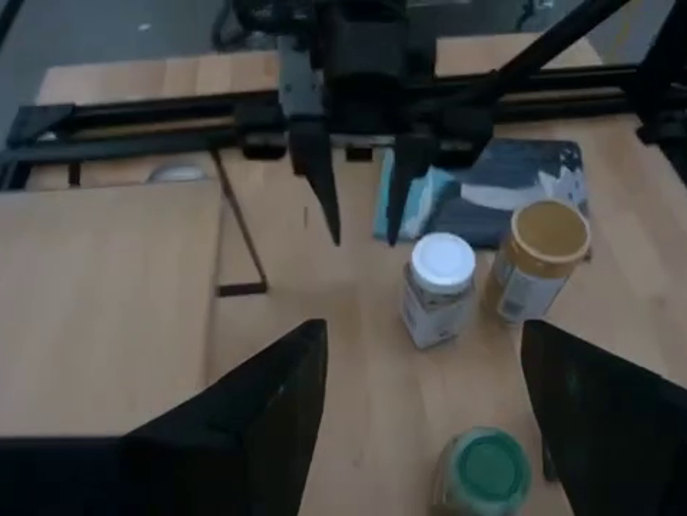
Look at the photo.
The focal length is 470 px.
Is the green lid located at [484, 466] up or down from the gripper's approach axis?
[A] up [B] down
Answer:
[B] down
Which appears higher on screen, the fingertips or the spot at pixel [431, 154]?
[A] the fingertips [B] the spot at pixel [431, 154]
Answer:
[B] the spot at pixel [431, 154]
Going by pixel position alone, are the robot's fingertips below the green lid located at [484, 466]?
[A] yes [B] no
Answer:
[B] no
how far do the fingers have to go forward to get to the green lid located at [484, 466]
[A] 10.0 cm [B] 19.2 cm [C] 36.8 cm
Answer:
[A] 10.0 cm
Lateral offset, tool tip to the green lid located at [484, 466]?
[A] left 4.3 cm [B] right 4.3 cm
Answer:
[B] right 4.3 cm
